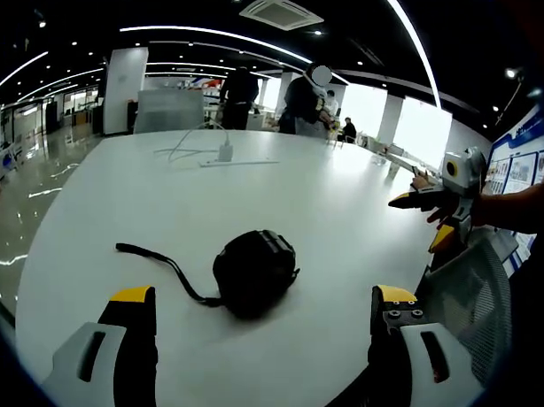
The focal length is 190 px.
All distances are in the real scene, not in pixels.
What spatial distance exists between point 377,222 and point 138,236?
0.522 metres

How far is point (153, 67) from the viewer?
154.34 inches

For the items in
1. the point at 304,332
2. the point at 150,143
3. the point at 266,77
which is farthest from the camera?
the point at 266,77

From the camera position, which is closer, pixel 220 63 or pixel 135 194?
pixel 135 194

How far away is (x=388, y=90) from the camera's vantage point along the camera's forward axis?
4.227 metres

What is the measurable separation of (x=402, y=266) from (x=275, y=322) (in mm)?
281

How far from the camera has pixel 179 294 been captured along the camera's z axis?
183 millimetres

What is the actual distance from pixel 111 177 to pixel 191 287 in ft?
1.381

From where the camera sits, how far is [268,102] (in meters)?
5.646

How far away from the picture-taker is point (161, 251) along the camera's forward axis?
0.752 feet

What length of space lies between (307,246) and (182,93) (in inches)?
45.07

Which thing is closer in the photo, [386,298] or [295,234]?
[386,298]

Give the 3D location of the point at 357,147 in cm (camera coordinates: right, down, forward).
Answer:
(91.9, -60.2, 179.4)

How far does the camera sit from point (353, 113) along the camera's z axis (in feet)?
17.929

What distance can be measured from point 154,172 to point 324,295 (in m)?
0.485

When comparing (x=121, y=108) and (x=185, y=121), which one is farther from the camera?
(x=121, y=108)

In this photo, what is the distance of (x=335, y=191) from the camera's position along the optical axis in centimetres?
54.7

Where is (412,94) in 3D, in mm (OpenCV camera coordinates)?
(4172, -3223, 3620)

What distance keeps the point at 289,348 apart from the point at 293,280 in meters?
0.094

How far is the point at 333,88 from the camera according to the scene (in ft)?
18.973

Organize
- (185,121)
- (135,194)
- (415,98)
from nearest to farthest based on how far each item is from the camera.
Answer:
(135,194) < (185,121) < (415,98)

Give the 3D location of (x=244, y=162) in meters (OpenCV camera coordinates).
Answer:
(-0.090, -0.137, 0.607)

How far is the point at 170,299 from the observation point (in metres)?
0.172
